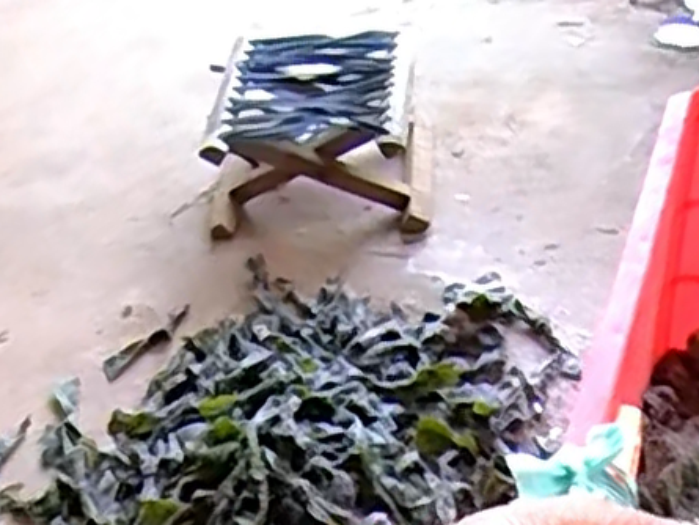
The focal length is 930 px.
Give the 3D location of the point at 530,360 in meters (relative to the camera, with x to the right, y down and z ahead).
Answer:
(0.173, 0.094, 0.902)

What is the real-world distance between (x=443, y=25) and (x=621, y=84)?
322mm

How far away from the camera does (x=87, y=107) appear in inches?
55.18

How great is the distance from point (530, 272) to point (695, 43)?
0.565m

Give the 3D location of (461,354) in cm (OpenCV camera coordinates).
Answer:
(10.5, 8.7, 88.7)

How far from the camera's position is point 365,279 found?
1.017 metres

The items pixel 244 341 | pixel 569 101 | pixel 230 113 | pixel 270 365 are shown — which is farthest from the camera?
pixel 569 101

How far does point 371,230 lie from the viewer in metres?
1.088

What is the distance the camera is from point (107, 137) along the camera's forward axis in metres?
1.279

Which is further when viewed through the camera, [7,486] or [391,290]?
[391,290]

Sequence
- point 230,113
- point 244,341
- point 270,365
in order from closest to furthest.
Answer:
1. point 270,365
2. point 244,341
3. point 230,113

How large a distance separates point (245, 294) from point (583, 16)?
764 millimetres

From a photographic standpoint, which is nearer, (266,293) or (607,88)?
(266,293)

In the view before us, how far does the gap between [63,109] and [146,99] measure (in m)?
0.129

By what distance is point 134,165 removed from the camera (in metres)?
1.227

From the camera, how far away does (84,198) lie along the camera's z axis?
119.3 cm

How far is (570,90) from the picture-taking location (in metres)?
1.309

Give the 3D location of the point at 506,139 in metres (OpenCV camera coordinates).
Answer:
(0.205, -0.161, 1.226)

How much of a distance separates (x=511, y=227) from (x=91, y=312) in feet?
1.572

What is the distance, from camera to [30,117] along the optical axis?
4.585ft

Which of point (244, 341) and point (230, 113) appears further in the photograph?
point (230, 113)

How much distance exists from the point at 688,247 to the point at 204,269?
520 mm

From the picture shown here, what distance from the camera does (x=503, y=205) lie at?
43.61 inches
